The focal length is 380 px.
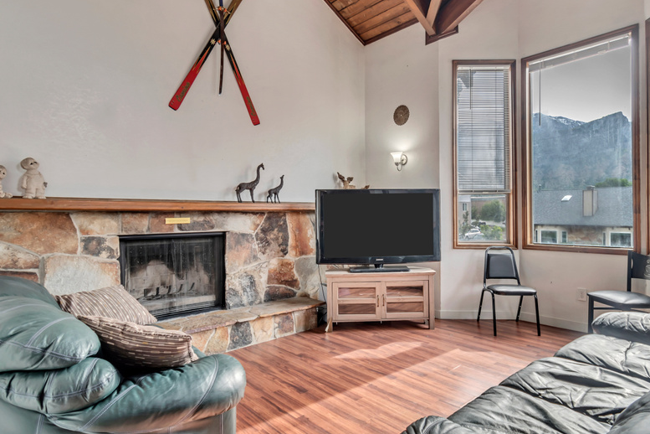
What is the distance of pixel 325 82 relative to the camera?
14.2 feet

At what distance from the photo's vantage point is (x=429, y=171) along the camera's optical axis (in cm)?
402

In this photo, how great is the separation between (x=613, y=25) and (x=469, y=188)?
73.2 inches

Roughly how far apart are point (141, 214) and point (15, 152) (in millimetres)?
821

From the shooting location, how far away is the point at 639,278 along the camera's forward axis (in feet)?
9.57

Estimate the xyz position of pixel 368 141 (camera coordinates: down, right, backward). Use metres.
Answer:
(-0.94, 0.56, -4.68)

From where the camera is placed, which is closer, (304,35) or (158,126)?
(158,126)

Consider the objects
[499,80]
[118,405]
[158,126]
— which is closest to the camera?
[118,405]

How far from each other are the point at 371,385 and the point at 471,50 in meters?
3.42

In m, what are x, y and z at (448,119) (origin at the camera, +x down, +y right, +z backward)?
(-1.04, 1.33, -3.94)

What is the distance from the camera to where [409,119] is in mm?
4224

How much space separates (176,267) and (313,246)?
4.55 ft

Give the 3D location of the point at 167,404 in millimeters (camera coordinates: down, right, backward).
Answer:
(654, -543, -1373)

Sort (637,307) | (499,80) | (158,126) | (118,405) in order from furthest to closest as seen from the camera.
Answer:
(499,80), (158,126), (637,307), (118,405)

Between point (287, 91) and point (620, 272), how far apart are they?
357cm

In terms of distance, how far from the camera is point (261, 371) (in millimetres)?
2737

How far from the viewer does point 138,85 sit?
10.0 ft

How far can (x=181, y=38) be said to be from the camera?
329 centimetres

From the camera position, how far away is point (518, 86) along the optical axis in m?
3.75

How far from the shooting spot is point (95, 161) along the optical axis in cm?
286

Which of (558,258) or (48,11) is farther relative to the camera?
(558,258)

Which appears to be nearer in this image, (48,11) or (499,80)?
(48,11)

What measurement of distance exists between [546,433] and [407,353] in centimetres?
183
